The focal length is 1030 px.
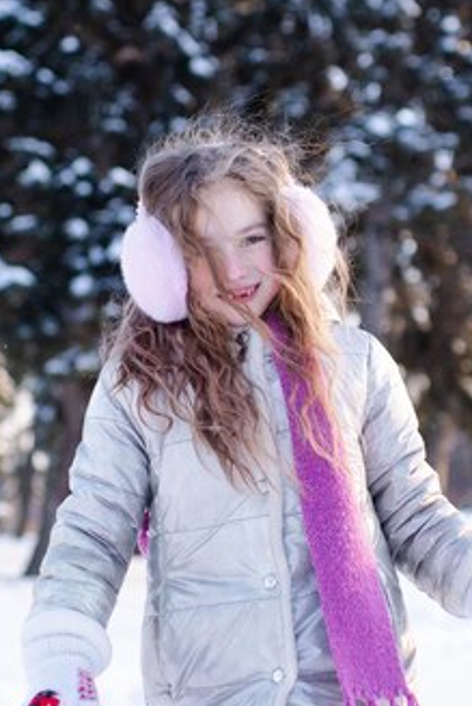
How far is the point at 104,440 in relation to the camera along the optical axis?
2.03 metres

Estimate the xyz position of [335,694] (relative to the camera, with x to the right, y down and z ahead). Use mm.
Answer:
(178, 606, 1908)

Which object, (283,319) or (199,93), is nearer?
(283,319)

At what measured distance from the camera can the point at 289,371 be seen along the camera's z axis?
2.04 meters

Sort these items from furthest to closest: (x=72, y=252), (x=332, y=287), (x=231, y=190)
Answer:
(x=72, y=252), (x=332, y=287), (x=231, y=190)

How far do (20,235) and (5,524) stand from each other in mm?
26478

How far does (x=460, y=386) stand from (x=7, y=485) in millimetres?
37944

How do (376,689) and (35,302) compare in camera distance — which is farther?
(35,302)

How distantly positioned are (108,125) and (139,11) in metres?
1.59

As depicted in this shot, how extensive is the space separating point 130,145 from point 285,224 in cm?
948

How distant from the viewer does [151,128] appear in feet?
36.1

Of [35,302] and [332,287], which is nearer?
[332,287]

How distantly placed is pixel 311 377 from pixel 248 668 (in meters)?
0.54

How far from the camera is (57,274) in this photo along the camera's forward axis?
11.1 metres

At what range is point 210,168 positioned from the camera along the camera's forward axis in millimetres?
2165

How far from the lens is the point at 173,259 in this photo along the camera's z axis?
210cm

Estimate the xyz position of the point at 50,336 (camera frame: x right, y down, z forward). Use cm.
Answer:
(-197, -18, 1107)

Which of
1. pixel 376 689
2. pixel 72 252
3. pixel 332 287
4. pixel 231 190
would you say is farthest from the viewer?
pixel 72 252

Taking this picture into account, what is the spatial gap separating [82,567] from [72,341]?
9.30 metres

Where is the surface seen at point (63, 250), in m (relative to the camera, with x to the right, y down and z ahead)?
(-1.84, -1.10, 11.02)

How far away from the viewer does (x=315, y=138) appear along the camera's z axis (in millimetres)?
11410

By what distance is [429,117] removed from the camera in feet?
41.0

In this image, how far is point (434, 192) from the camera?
11876mm
